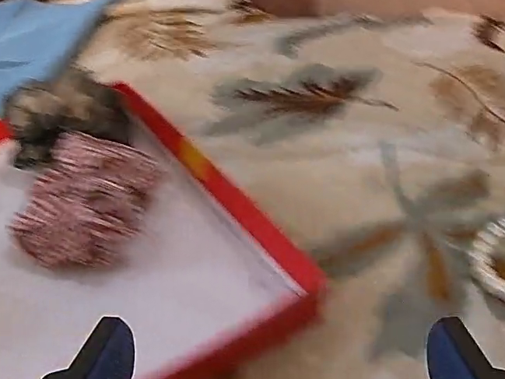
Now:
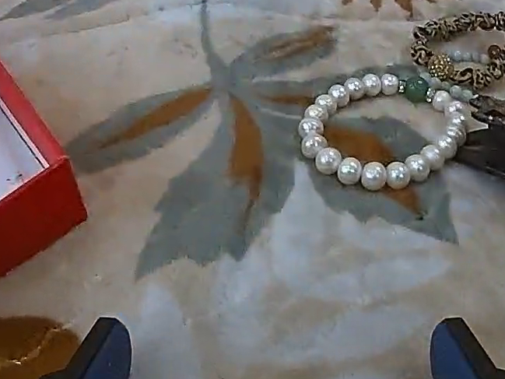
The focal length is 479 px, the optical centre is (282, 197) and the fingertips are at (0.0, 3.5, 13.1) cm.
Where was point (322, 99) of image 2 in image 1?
[482, 234]
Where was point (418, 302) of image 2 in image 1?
out of view
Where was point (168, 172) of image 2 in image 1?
[379, 288]
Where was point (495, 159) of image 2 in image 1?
out of view
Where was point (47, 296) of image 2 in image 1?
[298, 376]
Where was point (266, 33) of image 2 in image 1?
[440, 177]
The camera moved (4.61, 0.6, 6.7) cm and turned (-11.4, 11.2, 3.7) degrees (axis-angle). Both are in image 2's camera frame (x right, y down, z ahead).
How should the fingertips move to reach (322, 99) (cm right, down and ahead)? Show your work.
Same point in image 1: (482, 234)
Lens distortion: too large to triangulate
Estimated depth ≈ 19.8 cm
Right of the camera = (x − centre x) × depth / focal length = (322 − 282) × 19.8 / 479 = 1.7 cm
Down from the camera = (y − centre y) × depth / focal length = (99 − 197) × 19.8 / 479 = -4.1 cm
From the fingertips = (right, down, depth) − fingertips = (1.7, -4.1, 19.8) − (0.0, 3.5, 13.1) = (1.7, -7.6, 6.7) cm
Would closing now pinch that exact spot? no
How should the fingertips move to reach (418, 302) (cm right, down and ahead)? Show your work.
Same point in image 1: out of view, so can't triangulate
Estimated depth ≈ 14.1 cm
Right of the camera ≈ 4.2 cm
Down from the camera ≈ 3.2 cm
From the fingertips = (right, down, depth) − fingertips = (4.2, 3.2, 14.1) − (0.0, 3.5, 13.1) = (4.2, -0.3, 1.0) cm
Would closing now pinch that exact spot? maybe
